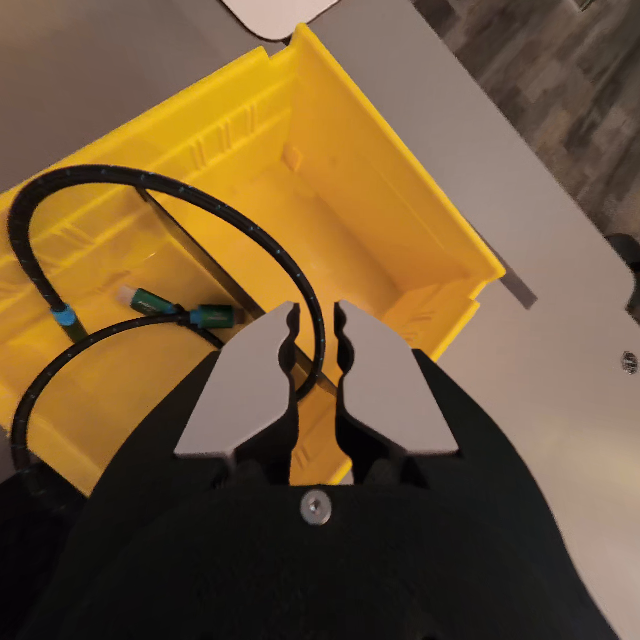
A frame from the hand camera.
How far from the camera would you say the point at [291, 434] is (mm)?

Approx. 77 mm.

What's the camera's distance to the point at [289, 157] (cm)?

Approx. 25.5 cm.

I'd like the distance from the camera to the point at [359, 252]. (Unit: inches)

Approx. 10.9 in.

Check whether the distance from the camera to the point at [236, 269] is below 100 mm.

No.

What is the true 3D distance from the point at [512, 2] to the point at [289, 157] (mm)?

Approx. 2229 mm.

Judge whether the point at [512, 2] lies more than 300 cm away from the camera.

No.

